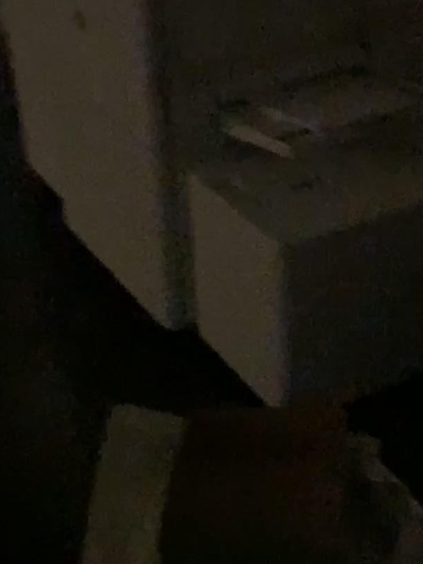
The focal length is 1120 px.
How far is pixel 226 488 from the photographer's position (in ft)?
5.13

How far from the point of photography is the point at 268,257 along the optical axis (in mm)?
1964

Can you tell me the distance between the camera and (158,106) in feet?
6.78

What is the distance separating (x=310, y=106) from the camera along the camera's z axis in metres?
2.04

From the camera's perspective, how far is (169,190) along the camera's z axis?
2.09 m

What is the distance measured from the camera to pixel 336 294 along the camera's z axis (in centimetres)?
190
